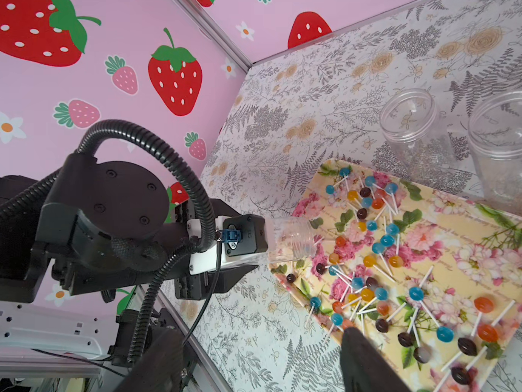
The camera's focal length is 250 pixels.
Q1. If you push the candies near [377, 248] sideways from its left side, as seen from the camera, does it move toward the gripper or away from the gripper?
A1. Away from the gripper

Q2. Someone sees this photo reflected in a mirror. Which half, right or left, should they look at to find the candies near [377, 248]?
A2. Left

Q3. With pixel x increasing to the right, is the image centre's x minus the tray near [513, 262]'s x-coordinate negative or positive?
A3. Negative

